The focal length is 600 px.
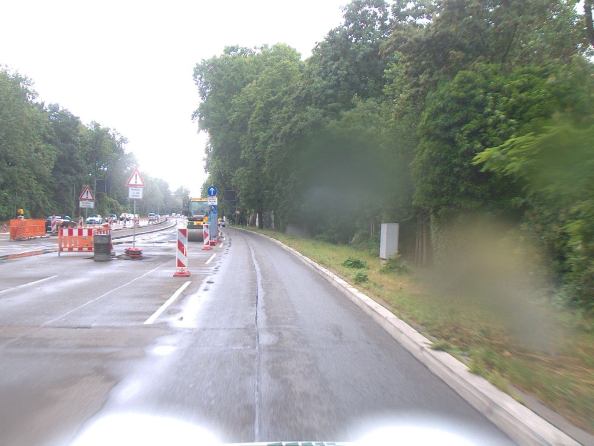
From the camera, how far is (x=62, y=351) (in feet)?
22.5

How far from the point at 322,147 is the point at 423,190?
29.3 metres

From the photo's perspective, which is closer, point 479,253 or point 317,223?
point 479,253

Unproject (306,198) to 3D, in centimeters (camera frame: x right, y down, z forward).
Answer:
(69, -167, 4298)

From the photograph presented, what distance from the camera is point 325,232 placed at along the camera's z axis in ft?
141

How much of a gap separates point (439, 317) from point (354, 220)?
84.4ft

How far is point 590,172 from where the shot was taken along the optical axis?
751 centimetres

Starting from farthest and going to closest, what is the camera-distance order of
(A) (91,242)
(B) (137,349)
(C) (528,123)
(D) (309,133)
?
1. (D) (309,133)
2. (A) (91,242)
3. (C) (528,123)
4. (B) (137,349)

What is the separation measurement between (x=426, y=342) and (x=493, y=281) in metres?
8.92

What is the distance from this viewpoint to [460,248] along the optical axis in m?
16.2

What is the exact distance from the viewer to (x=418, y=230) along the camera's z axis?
71.7ft

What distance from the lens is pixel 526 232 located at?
1329 centimetres

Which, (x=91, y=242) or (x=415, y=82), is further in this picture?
(x=91, y=242)

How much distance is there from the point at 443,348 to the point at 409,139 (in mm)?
16980

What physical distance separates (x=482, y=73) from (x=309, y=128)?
102 feet

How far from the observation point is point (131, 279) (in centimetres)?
1536

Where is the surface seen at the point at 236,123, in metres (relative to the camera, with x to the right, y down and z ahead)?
(-7.76, -12.25, 76.99)

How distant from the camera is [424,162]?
633 inches

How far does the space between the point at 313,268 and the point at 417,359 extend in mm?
12251

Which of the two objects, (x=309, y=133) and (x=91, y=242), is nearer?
(x=91, y=242)

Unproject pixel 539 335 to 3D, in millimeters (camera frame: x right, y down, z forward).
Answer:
(2932, 1296, 7326)

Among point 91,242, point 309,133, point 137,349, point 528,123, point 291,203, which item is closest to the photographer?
point 137,349

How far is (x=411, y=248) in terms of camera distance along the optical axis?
24604 mm
